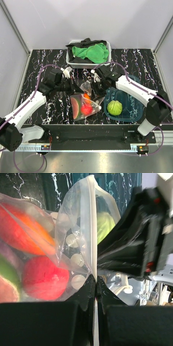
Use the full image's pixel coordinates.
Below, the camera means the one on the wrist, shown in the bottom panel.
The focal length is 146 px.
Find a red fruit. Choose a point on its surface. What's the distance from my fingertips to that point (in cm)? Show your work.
Where the fingertips would meet: at (96, 276), depth ≈ 14.9 cm
Red fruit: at (45, 278), depth ≈ 23.4 cm
Ahead = object depth − fingertip depth = 23.4 − 14.9 = 8.5 cm
Right of the fingertips ≈ -8.4 cm
Down from the fingertips ≈ 1.4 cm
Distance = √(ahead² + right² + down²) = √(8.5² + (-8.4)² + 1.4²) = 12.0 cm
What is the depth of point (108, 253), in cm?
18.7
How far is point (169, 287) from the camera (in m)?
1.487
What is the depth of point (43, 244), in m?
0.230
